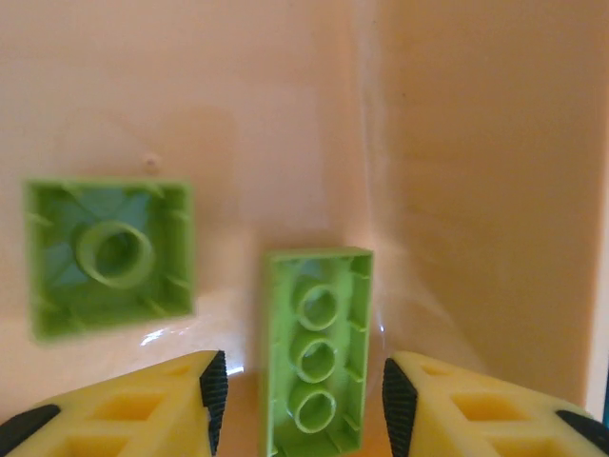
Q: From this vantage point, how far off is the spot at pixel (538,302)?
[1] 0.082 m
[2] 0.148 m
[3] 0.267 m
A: [1] 0.082 m
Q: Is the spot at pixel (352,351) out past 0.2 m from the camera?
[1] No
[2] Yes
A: [1] No
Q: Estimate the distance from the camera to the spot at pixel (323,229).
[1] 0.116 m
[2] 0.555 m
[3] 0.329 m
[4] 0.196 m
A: [1] 0.116 m
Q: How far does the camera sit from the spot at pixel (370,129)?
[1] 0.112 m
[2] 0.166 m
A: [1] 0.112 m
